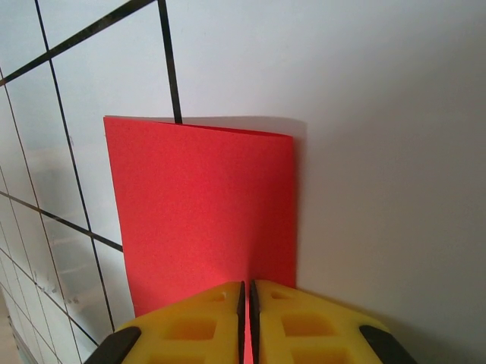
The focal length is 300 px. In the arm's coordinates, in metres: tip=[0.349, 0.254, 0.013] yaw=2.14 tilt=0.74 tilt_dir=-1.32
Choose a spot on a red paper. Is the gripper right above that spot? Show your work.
Red paper: pixel (205, 193)
Spot straight below the gripper: (254, 292)
Gap right in the picture ≈ -0.016 m
Gap up in the picture ≈ 0.030 m
Picture right, in the arm's axes = (cos(yaw), sin(yaw)) = (cos(2.14), sin(2.14)) = (-0.539, 0.842)
Picture up, in the arm's axes = (-sin(yaw), cos(yaw)) = (-0.842, -0.539)
Move = gap right * picture right + gap up * picture up = -0.016 * (-0.539, 0.842) + 0.030 * (-0.842, -0.539) = (-0.017, -0.030) m
Goal = tip + move = (0.349, 0.254) + (-0.017, -0.030) = (0.332, 0.224) m
Distance to move = sqrt((-0.017)^2 + (-0.030)^2) = 0.034 m
Lined up (within 0.02 m)? 0.034 >= 0.02, so no
